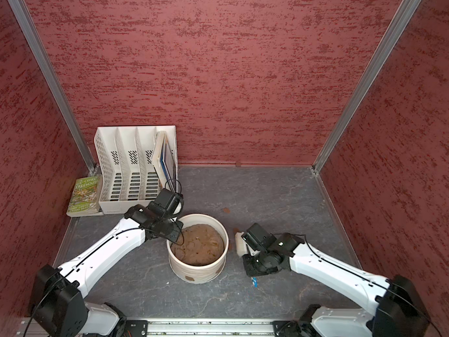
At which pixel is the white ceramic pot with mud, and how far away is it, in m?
(197, 255), 0.808 m
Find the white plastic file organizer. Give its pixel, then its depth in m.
(127, 177), 1.176 m
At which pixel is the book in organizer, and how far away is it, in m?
(163, 160), 0.910 m
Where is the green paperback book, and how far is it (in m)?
(85, 200), 1.044 m
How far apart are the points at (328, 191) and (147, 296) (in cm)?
98.7
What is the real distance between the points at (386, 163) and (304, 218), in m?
0.36
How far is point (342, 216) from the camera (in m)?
1.07
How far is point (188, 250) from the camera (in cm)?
81.5
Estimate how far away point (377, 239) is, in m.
0.87
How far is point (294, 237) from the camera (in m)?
0.59
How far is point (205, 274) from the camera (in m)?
0.77
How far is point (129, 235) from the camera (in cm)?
52.0
